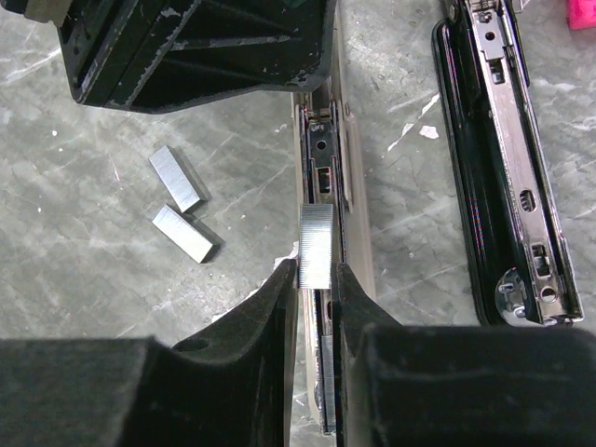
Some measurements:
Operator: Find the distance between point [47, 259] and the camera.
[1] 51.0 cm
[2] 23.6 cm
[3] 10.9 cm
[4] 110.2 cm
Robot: [2]
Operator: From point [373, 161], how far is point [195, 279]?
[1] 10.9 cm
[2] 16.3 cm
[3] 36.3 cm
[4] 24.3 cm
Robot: [1]
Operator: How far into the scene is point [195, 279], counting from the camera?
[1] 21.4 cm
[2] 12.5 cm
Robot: [1]
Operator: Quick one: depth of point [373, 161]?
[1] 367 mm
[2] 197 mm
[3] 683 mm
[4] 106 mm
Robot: [2]
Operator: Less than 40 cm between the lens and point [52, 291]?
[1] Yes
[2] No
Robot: [1]
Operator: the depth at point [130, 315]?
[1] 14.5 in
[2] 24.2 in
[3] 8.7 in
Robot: [3]
